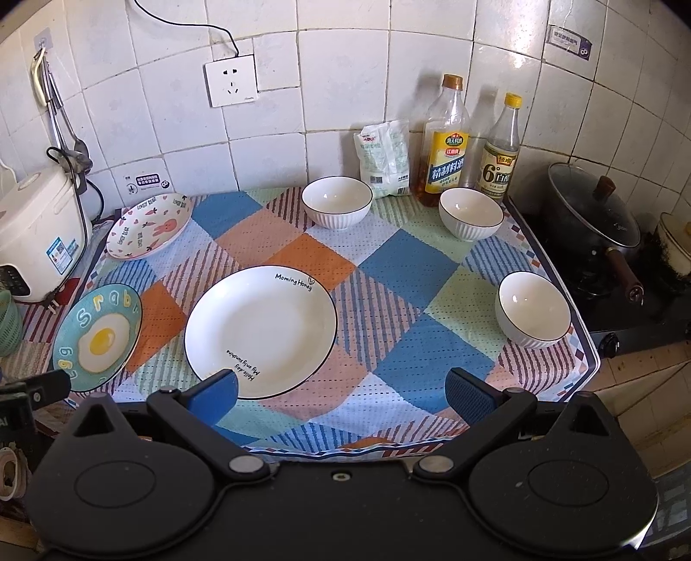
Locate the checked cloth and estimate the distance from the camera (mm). (402, 268), 465 mm
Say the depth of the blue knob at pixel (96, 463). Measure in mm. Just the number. blue knob not found
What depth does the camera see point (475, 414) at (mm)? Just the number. 102
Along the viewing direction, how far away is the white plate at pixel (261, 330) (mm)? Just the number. 399
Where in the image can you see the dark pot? (594, 212)
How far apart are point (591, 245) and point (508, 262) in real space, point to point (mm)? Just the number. 161
